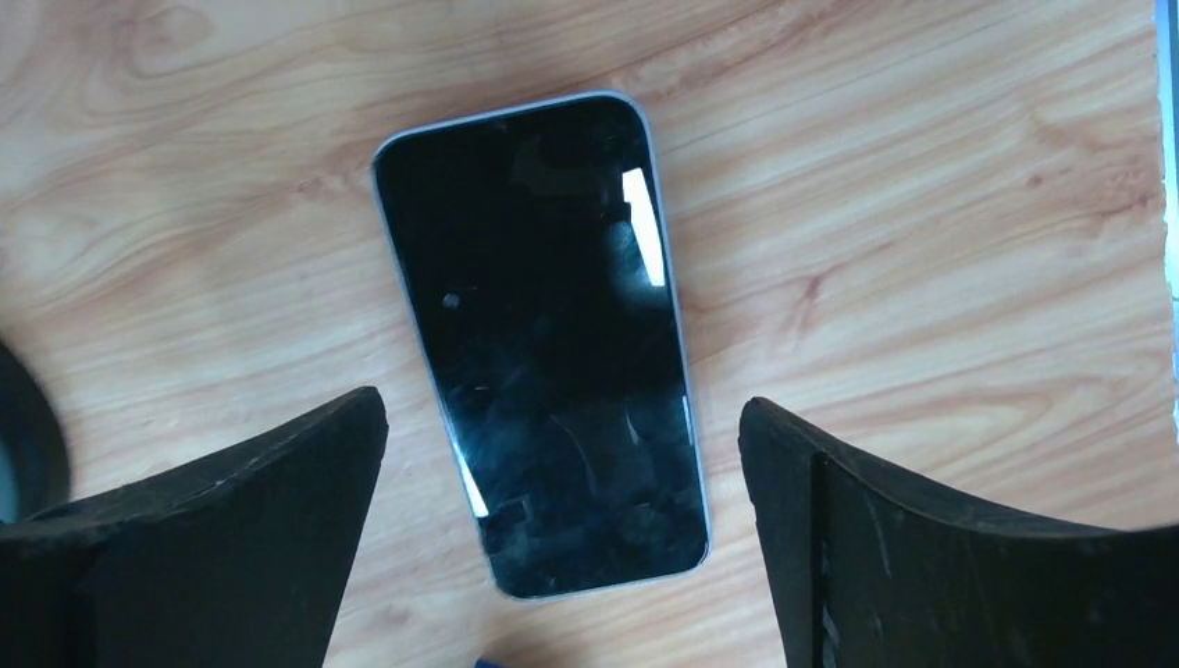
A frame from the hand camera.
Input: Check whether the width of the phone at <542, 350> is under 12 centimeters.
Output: yes
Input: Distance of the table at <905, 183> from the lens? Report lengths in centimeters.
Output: 16.4 centimeters
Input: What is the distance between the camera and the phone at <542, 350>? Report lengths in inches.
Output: 6.6 inches
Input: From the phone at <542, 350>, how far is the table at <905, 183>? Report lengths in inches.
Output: 4.4 inches
